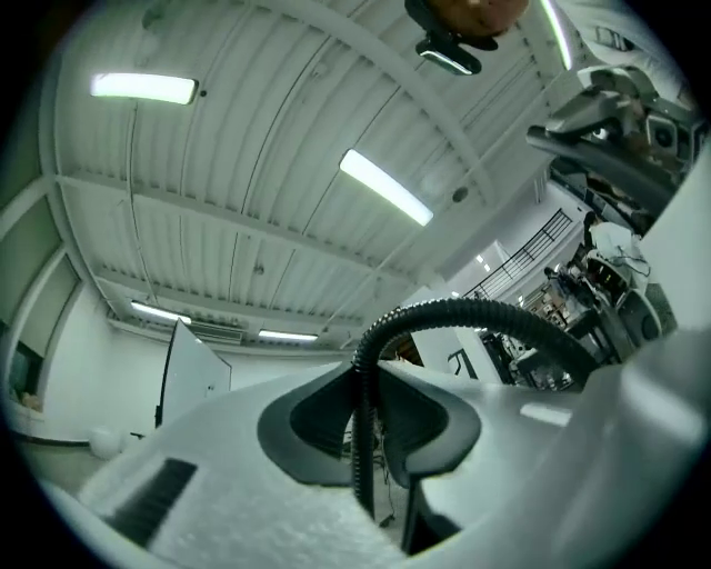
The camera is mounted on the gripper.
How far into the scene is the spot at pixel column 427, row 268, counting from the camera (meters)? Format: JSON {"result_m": 2.92}
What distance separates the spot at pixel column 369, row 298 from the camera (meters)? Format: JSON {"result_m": 3.51}
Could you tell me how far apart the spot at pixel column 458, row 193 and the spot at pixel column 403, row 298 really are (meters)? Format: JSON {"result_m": 2.19}
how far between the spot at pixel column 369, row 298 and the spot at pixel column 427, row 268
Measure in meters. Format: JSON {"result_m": 1.32}
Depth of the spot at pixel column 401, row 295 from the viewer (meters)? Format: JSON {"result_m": 3.26}
